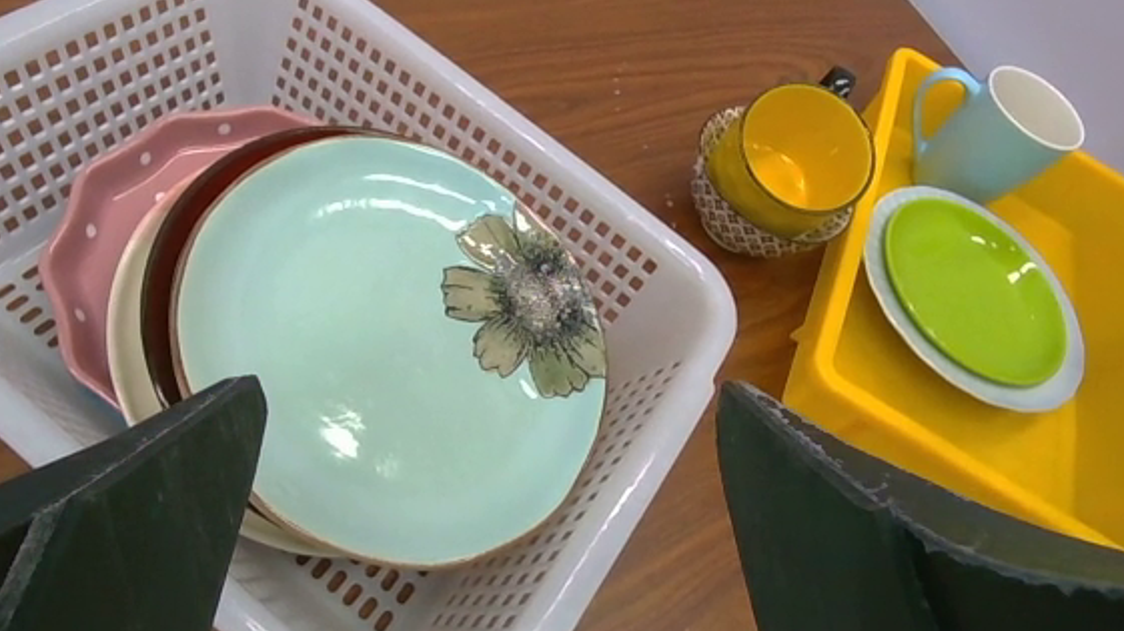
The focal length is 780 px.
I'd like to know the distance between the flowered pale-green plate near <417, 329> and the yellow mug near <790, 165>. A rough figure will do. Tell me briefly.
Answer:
Around 299 millimeters.
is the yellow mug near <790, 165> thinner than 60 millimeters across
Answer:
no
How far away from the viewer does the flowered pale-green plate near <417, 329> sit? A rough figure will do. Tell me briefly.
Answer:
About 358 millimeters from the camera.
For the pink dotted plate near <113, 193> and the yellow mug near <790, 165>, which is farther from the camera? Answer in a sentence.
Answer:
I'd go with the yellow mug.
